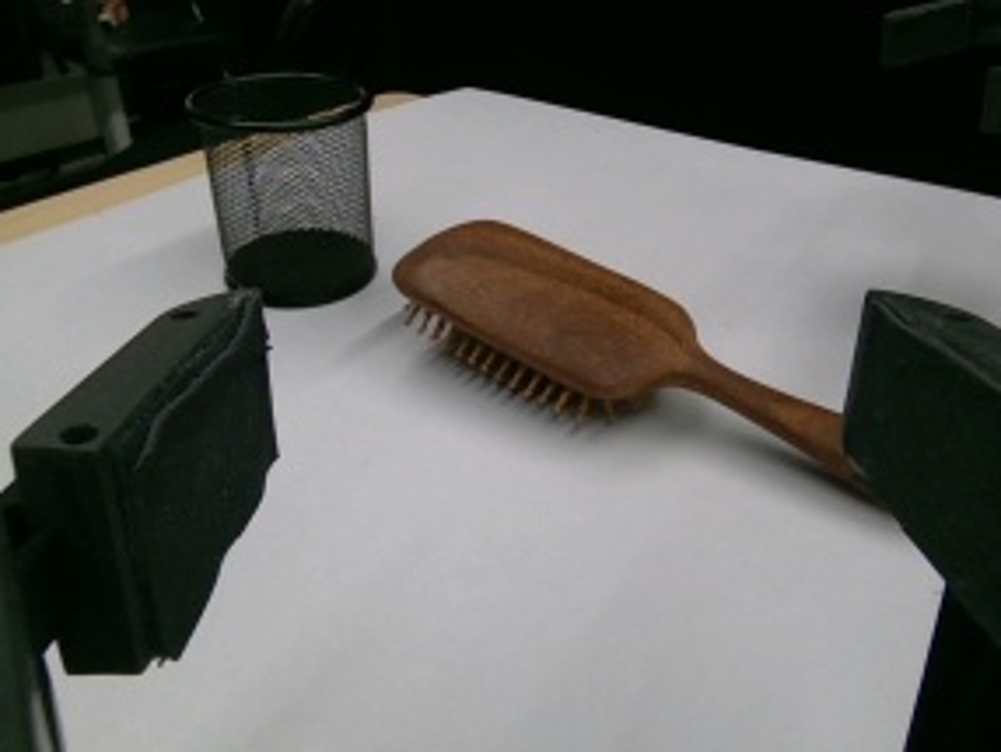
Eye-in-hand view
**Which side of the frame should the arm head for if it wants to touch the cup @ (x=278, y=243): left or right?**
left

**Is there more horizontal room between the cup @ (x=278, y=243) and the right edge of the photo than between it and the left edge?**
yes

